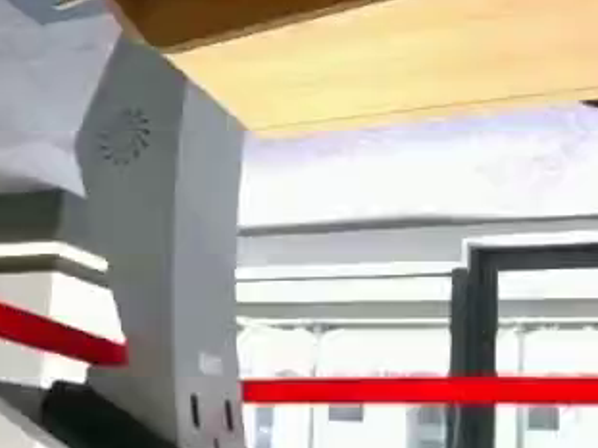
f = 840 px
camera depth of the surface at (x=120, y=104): 1.27 m
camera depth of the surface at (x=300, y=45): 0.49 m
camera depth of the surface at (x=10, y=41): 1.89 m
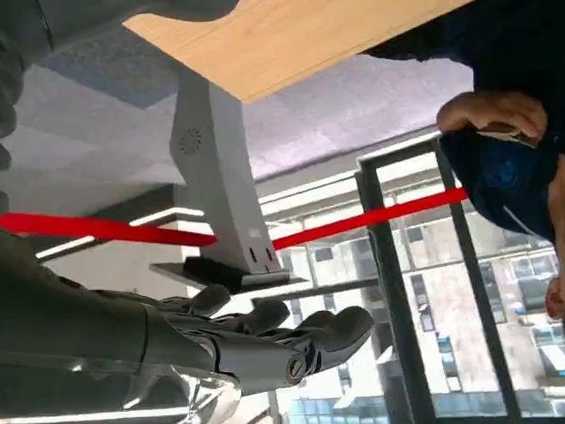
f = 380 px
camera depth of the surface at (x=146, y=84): 1.61 m
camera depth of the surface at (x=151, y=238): 1.04 m
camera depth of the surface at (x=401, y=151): 2.87 m
